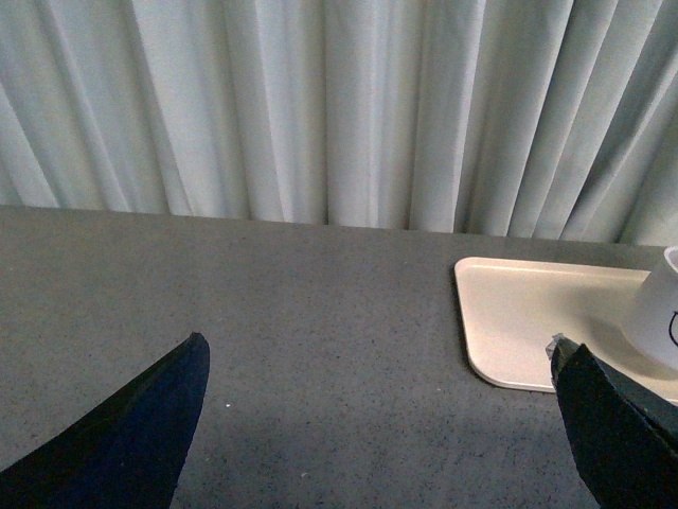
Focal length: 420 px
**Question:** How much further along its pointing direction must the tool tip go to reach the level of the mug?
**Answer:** 22.0 centimetres

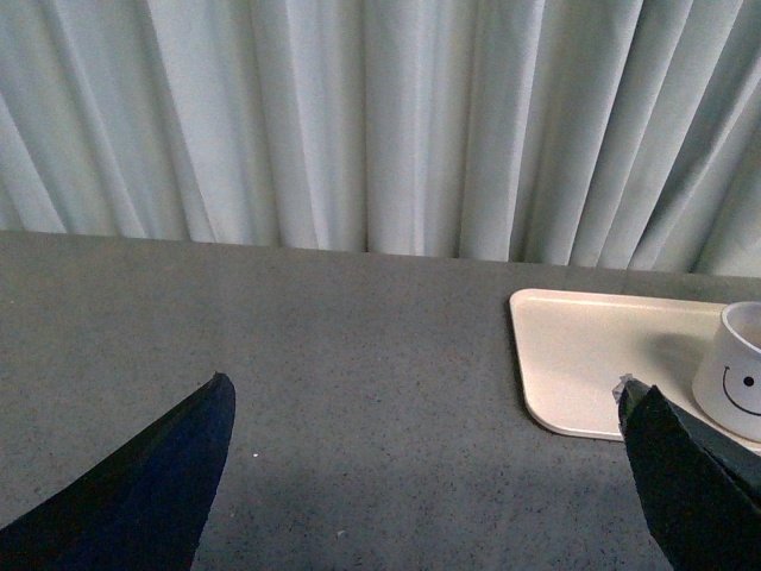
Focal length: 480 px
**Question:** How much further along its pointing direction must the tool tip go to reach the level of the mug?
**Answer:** 21.8 centimetres

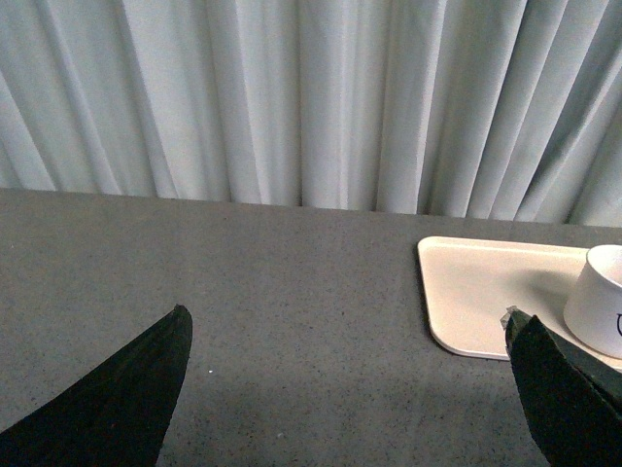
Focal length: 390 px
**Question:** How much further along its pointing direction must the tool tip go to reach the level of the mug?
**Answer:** 22.0 centimetres

